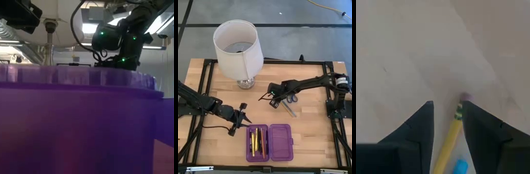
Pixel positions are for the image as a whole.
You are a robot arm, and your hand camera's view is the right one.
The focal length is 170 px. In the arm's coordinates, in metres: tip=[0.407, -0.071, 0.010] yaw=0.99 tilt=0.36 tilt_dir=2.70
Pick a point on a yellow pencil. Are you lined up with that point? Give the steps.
Yellow pencil: at (450, 135)
Going straight down, the gripper lands at: (449, 108)
Error right in the image ≈ 0.001 m
Error up in the image ≈ -0.020 m
Image right, in the arm's axes = (cos(yaw), sin(yaw)) = (cos(0.99), sin(0.99)) = (0.549, 0.836)
Image up, in the arm's axes = (-sin(yaw), cos(yaw)) = (-0.836, 0.549)
Move = error right · image right + error up · image up = 0.001 · (0.549, 0.836) + (-0.020) · (-0.836, 0.549) = (0.017, -0.010) m
Goal = tip + move = (0.407, -0.071) + (0.017, -0.010) = (0.424, -0.081) m
Distance to move = √(0.017² + (-0.010)²) = 0.01972 m
Lined up (within 0.02 m)? 0.01972 < 0.02, so yes
